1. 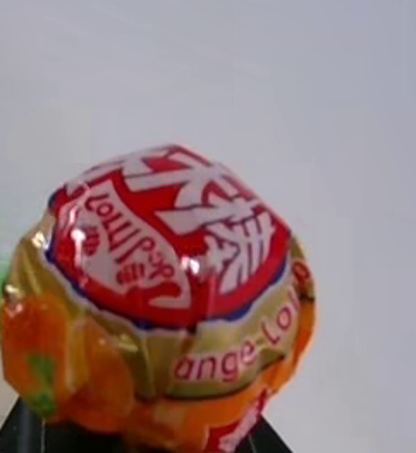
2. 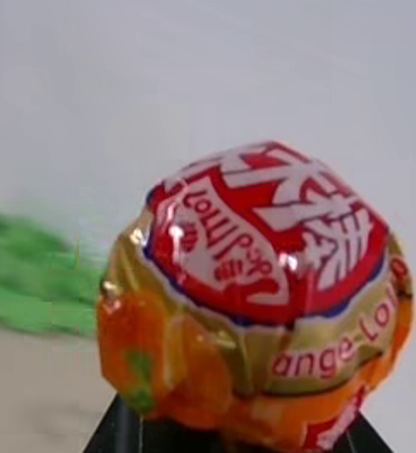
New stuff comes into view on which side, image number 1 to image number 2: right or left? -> left
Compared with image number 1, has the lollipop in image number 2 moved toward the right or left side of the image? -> right
